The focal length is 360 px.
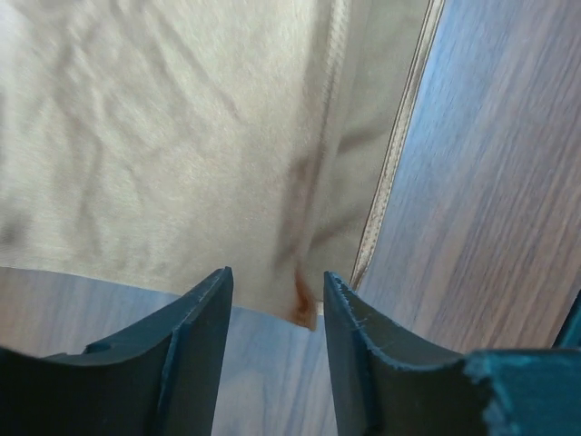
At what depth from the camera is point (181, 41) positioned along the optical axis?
169 mm

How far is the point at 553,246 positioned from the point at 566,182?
3.7 cm

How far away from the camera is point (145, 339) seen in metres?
0.08

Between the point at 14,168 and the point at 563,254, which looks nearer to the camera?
the point at 14,168

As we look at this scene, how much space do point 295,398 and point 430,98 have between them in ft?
0.61

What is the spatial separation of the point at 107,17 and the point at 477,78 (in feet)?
0.61

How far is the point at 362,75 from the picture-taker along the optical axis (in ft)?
0.58

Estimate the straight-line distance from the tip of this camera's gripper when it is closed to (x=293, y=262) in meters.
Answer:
0.04

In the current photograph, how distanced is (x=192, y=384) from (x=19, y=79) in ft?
0.56

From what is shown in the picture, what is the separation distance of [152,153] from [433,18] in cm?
15.6

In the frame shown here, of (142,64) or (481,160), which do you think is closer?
(142,64)

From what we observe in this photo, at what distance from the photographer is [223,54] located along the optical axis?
0.17 m

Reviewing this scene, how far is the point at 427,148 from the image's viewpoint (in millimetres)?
187

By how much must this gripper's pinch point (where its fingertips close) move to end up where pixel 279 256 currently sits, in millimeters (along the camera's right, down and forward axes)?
(-1, -5, 44)

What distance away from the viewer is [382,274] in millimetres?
198

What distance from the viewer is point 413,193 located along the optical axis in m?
0.19

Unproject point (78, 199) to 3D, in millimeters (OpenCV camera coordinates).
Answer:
(-111, -11, 179)

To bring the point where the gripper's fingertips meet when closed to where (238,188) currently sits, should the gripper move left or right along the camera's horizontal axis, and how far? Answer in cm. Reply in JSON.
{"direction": "left", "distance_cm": 2.2}

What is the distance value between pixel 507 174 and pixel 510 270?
0.182ft

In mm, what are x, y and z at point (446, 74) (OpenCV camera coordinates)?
(77, -75, 180)

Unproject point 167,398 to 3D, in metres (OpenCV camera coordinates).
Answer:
(-0.027, 0.037, 0.073)

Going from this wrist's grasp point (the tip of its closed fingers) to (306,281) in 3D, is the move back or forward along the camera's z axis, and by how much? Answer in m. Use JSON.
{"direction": "forward", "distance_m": 0.047}

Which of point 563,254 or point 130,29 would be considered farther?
point 563,254

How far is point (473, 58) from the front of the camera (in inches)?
7.07

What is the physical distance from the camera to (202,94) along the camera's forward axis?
0.17 meters
